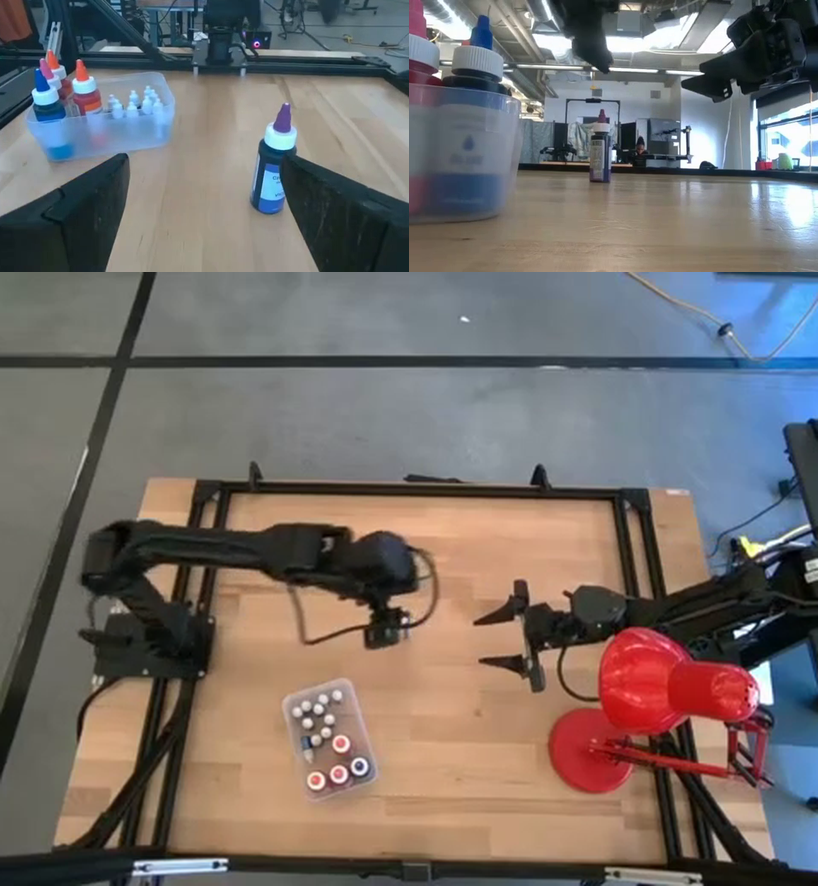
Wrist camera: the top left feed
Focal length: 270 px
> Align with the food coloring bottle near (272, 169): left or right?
Right
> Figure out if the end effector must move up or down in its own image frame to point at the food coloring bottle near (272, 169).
Down
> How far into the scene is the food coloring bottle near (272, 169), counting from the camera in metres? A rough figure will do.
0.25 meters
